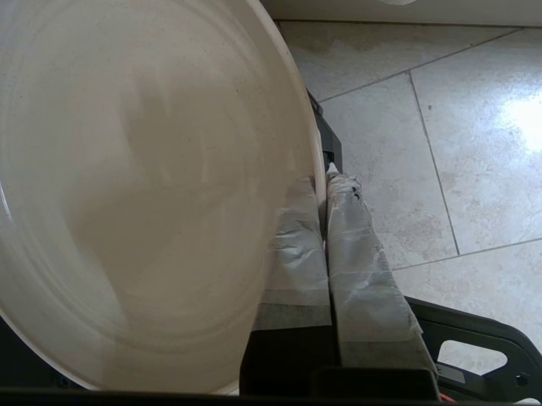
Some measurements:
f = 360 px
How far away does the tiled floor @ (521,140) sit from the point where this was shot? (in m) ~0.547 m
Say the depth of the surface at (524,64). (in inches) ~20.7 in
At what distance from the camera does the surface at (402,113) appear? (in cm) ~59.4 cm
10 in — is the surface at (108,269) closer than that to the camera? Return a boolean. true
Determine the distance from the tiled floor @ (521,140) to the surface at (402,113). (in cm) ~18.8 cm
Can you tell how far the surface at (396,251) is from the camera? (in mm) ~642 mm
